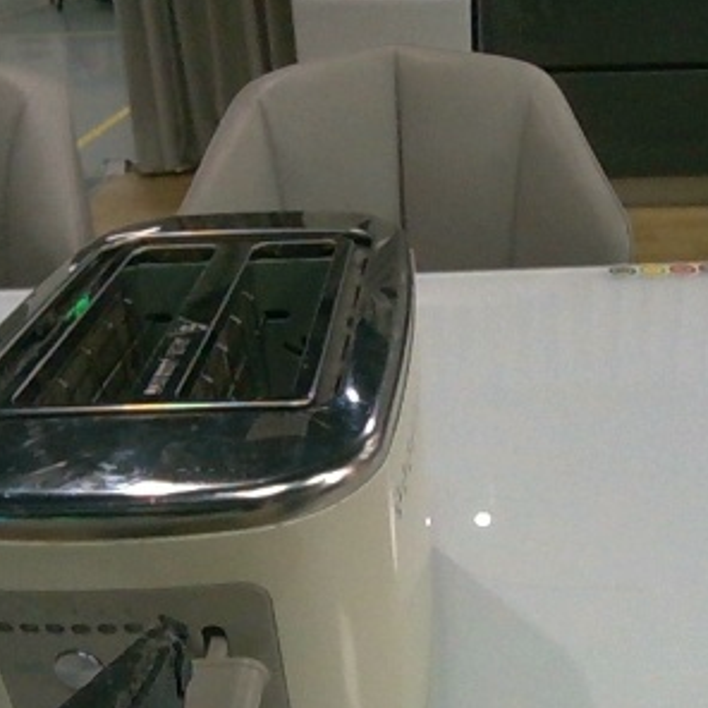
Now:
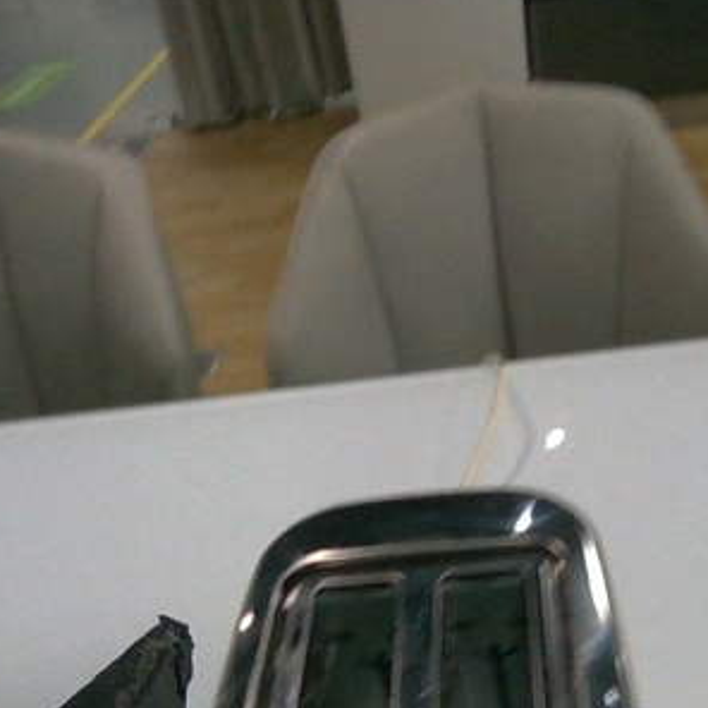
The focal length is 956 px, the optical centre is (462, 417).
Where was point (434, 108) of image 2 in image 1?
[350, 61]
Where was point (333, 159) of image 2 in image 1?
[251, 96]
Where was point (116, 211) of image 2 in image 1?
[35, 126]
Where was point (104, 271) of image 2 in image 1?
[16, 181]
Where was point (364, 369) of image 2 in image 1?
hidden
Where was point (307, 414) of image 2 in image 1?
hidden
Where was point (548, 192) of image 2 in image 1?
[452, 145]
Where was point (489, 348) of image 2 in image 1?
hidden
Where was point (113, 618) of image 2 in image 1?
out of view
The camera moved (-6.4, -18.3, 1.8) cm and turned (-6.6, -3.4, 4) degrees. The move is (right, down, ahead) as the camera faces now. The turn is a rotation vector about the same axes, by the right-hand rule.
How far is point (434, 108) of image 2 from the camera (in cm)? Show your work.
Same point in image 1: (350, 61)
Lens distortion: small
Without the rotation = (350, 61) rotated by (6.6, 3.4, -4) degrees = (373, -61)
Disparity in y = -61 - 108 = -169 px
Pixels from centre = -61 - 417 = -478 px
Depth = (focal length * move down - pixels from centre * move ahead) / disparity = (956 * (-18.3) - (-478) * 1.8) / (-169) = (-17494.8 - (-860.4)) / (-169) = -16634.4 / (-169) = 98.4 cm
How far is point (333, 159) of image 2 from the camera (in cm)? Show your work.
Same point in image 1: (251, 96)
Lens distortion: small
Without the rotation = (251, 96) rotated by (6.6, 3.4, -4) degrees = (275, -13)
Disparity in y = -13 - 159 = -172 px
Pixels from centre = -13 - 417 = -430 px
Depth = (focal length * move down - pixels from centre * move ahead) / disparity = (956 * (-18.3) - (-430) * 1.8) / (-172) = (-17494.8 - (-774)) / (-172) = -16720.8 / (-172) = 97.2 cm
